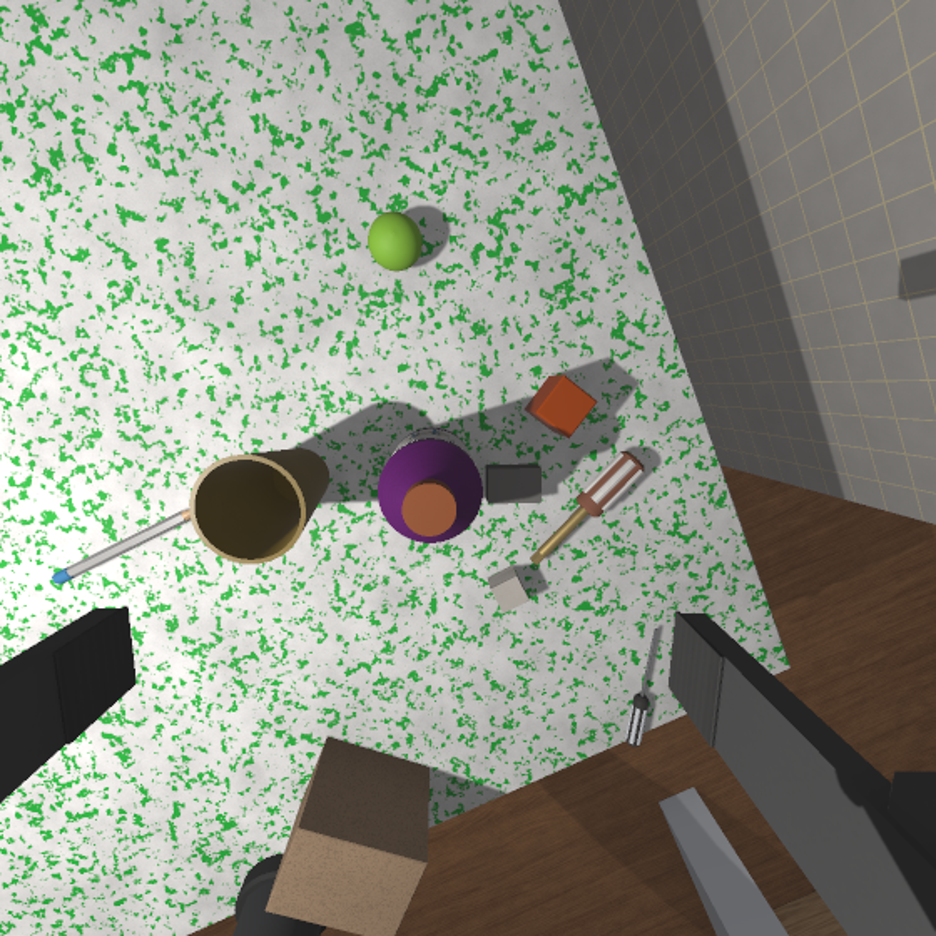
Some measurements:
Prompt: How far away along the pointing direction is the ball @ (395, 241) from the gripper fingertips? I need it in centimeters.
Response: 26.4 cm

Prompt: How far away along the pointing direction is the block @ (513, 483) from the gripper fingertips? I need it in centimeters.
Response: 28.7 cm

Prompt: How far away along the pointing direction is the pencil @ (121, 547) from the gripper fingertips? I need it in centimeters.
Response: 28.3 cm

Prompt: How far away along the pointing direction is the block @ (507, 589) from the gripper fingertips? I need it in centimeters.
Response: 28.3 cm

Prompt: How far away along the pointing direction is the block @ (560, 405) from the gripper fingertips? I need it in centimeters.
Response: 25.7 cm

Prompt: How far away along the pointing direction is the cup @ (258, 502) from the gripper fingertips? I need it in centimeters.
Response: 26.0 cm

